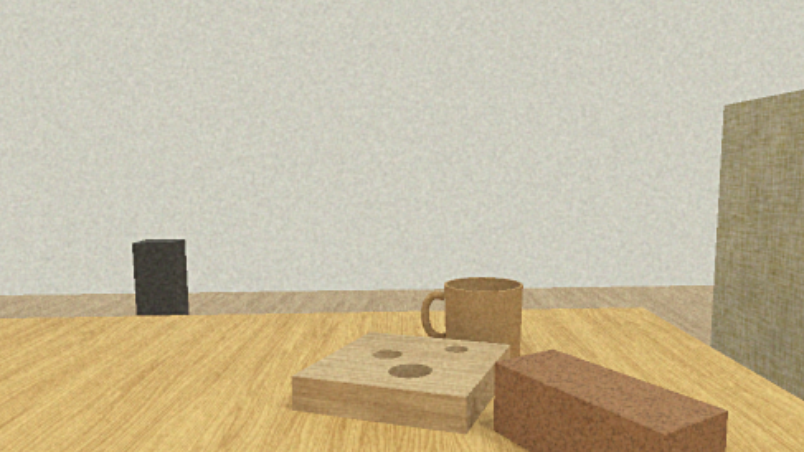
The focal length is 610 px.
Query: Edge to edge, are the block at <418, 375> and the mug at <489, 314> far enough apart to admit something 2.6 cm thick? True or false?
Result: false
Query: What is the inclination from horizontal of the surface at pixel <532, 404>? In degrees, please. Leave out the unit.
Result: 90
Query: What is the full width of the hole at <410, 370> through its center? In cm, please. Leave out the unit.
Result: 4.2
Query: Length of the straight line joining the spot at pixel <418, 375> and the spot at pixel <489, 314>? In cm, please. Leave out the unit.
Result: 12.6
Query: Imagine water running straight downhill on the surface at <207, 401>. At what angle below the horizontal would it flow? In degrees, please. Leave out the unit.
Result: 0
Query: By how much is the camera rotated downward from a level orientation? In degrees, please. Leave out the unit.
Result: 5
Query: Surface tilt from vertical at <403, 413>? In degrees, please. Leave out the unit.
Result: 0
